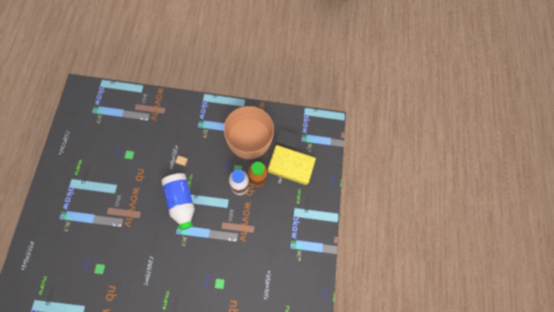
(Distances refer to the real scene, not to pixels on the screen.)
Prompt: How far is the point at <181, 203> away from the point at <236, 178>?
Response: approximately 152 millimetres

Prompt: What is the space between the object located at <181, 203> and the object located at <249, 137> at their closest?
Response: approximately 132 millimetres

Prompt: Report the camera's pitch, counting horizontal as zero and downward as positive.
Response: approximately 72°

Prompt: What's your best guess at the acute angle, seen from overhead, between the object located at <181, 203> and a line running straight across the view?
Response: approximately 72°

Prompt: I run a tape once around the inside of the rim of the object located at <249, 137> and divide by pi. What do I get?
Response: approximately 123 millimetres

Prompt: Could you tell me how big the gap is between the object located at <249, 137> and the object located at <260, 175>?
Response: approximately 27 millimetres

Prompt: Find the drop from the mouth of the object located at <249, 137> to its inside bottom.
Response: approximately 72 millimetres

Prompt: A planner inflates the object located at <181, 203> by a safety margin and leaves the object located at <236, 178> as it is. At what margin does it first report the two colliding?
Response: approximately 101 millimetres

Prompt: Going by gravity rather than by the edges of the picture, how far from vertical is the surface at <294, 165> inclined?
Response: approximately 90°

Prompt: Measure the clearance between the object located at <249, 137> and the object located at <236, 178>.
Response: approximately 48 millimetres

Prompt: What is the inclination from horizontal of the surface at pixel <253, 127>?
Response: approximately 0°

